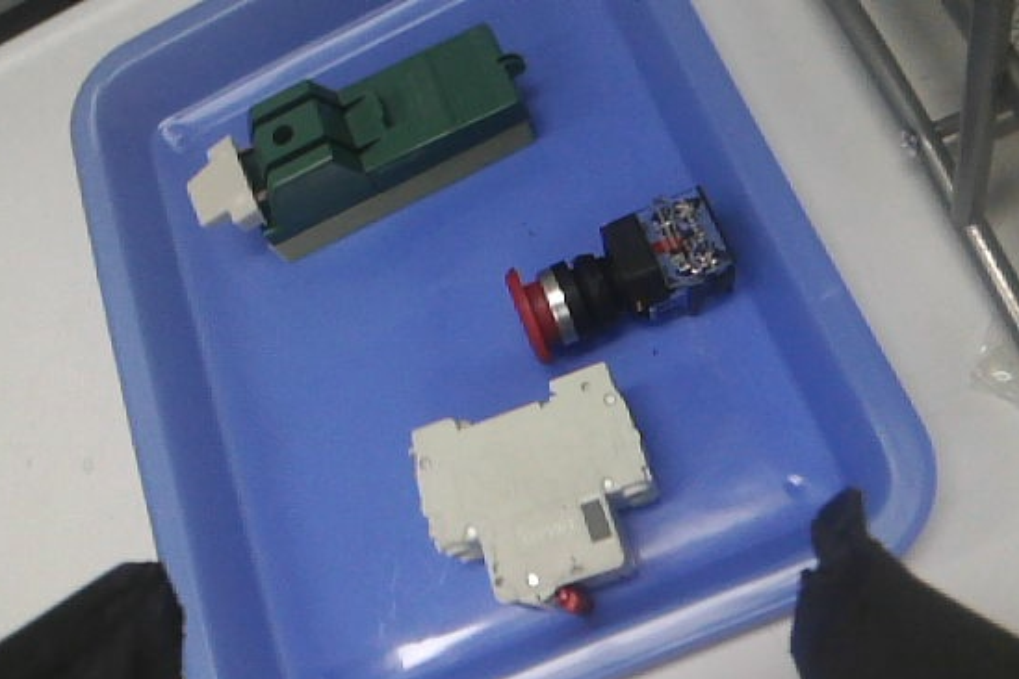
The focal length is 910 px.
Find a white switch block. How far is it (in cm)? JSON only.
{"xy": [531, 486], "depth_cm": 30.2}
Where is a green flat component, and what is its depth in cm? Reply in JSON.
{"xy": [375, 134], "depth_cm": 36.6}
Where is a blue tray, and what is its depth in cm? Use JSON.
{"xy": [262, 611], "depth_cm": 35.1}
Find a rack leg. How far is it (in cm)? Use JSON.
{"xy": [975, 158], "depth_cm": 28.4}
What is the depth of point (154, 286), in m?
0.395
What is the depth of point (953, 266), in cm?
32.5
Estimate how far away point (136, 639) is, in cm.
9.3
